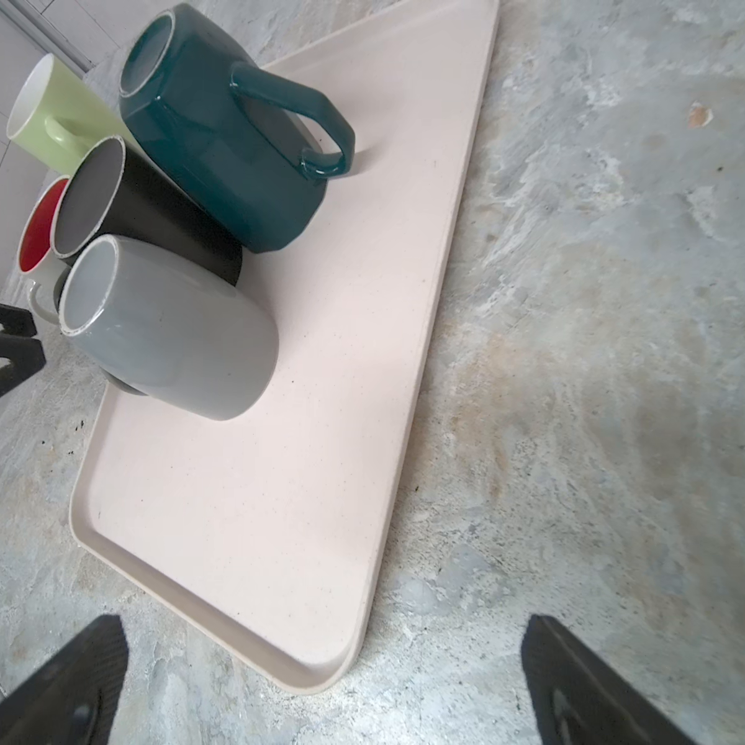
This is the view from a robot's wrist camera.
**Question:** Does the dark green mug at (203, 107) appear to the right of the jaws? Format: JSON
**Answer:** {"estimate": false}

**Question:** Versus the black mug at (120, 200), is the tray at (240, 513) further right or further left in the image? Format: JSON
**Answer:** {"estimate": "right"}

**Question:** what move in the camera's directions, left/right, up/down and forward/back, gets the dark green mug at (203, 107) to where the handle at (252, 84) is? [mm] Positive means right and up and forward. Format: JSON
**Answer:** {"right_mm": 27, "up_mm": 11, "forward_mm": -1}

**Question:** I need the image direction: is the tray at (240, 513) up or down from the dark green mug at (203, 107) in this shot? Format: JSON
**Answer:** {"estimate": "down"}

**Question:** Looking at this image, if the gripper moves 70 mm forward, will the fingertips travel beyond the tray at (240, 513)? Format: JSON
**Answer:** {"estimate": false}

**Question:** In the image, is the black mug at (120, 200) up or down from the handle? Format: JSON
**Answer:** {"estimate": "down"}

